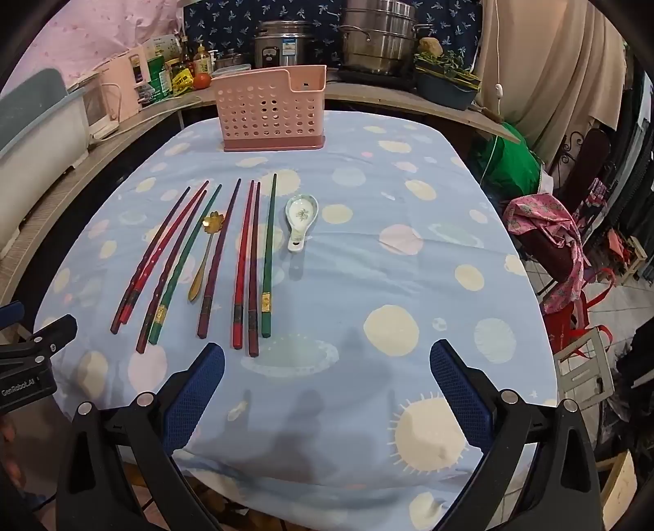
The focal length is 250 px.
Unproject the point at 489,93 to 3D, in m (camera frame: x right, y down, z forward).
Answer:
(0.734, -0.827, 0.751)

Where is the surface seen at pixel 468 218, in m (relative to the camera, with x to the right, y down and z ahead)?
(0.188, -0.075, 0.299)

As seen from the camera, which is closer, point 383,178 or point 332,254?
point 332,254

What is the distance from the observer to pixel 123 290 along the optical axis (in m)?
0.217

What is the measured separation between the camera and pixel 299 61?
71.6 cm

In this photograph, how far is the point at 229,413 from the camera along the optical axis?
158 millimetres

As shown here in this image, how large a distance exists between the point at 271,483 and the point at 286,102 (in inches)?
18.22

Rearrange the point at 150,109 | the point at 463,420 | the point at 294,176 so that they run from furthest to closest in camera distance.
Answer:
the point at 150,109
the point at 294,176
the point at 463,420

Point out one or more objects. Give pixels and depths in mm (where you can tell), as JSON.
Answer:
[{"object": "blue planet-print cloth", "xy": [409, 266], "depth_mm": 245}, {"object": "white ceramic spoon", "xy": [301, 221], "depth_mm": 280}, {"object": "pink perforated utensil holder", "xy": [272, 108], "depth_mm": 335}, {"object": "gold spoon", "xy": [204, 253], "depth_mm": 250}, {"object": "rice cooker", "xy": [286, 41]}, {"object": "chair", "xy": [550, 260]}]

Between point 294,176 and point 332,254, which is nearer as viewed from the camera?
point 332,254

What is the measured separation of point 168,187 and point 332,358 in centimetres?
36.5

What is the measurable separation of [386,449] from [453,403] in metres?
0.095

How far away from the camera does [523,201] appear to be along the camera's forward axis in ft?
2.387

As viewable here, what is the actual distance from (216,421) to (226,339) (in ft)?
0.228

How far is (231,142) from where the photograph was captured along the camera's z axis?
0.389m

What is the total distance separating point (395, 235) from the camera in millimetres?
268

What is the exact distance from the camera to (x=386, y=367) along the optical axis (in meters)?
0.184

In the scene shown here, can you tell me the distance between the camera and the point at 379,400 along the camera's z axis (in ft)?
0.553
